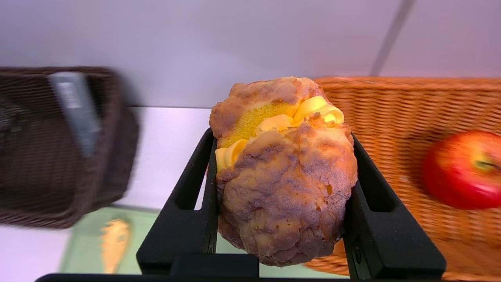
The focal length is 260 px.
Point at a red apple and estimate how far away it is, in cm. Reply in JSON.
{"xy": [462, 165], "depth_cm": 25.0}
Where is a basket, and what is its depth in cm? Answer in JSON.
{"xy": [58, 185], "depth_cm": 39.1}
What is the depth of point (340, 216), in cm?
9.6
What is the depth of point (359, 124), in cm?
33.8
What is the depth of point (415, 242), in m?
0.077
